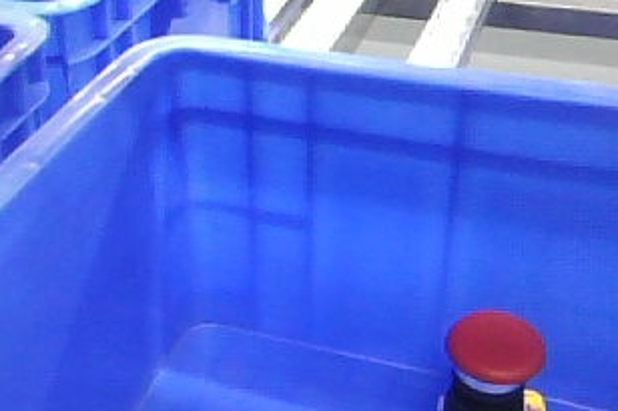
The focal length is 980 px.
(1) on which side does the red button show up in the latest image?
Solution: right
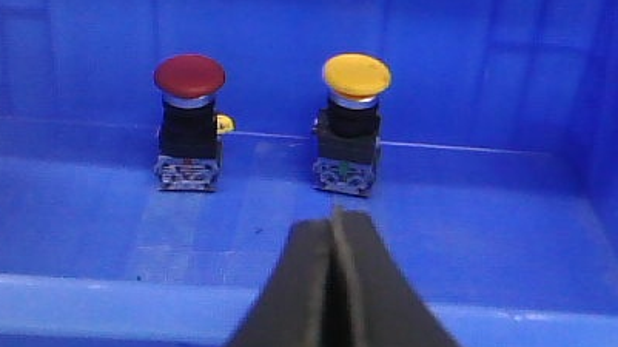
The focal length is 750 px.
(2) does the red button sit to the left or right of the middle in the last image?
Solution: left
